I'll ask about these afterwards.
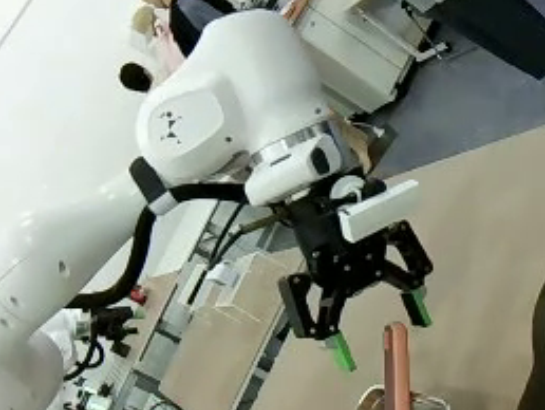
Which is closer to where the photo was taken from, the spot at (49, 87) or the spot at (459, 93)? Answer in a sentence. Of the spot at (49, 87) and the spot at (459, 93), the lower depth value goes to the spot at (459, 93).
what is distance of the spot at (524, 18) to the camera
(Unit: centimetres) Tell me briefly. The depth of the spot at (524, 18) is 246 cm.
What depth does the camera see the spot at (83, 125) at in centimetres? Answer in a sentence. The camera is separated from the spot at (83, 125) by 492 cm.
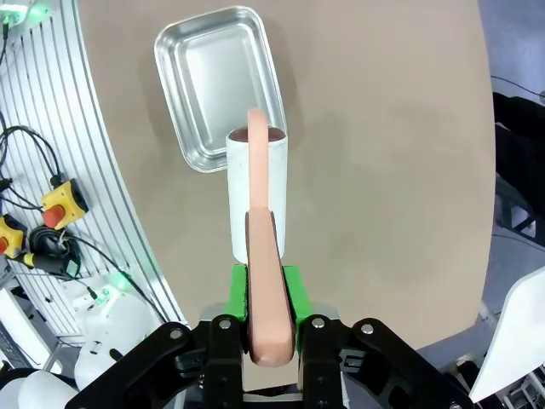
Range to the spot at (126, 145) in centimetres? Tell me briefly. The spot at (126, 145) sits 40 cm from the camera.
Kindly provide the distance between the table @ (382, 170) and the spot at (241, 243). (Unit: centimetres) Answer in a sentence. The direct distance between the table @ (382, 170) and the spot at (241, 243) works out to 29 cm.
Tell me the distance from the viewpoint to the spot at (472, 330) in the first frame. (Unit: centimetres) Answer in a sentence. The range from the camera to the spot at (472, 330) in the first frame is 75 cm.
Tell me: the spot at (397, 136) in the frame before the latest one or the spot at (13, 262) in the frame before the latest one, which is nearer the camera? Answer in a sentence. Of the spot at (397, 136) in the frame before the latest one and the spot at (13, 262) in the frame before the latest one, nearest the camera position is the spot at (13, 262) in the frame before the latest one.
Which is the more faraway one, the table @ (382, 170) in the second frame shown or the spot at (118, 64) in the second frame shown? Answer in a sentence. Comparing how far the table @ (382, 170) in the second frame shown and the spot at (118, 64) in the second frame shown are from the camera, the farther is the table @ (382, 170) in the second frame shown.
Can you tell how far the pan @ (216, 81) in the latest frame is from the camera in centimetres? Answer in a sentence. The range from the camera to the pan @ (216, 81) in the latest frame is 38 cm.
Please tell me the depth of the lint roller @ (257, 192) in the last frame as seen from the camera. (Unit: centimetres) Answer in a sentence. From where the picture was taken, the lint roller @ (257, 192) in the last frame is about 19 cm away.
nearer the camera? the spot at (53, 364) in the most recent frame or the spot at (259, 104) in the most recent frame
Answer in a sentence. Comparing the spot at (53, 364) in the most recent frame and the spot at (259, 104) in the most recent frame, the smaller distance from the camera belongs to the spot at (259, 104) in the most recent frame.
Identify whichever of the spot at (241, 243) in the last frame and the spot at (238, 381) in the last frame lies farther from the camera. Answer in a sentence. Given the spot at (241, 243) in the last frame and the spot at (238, 381) in the last frame, the farther one from the lens is the spot at (241, 243) in the last frame.
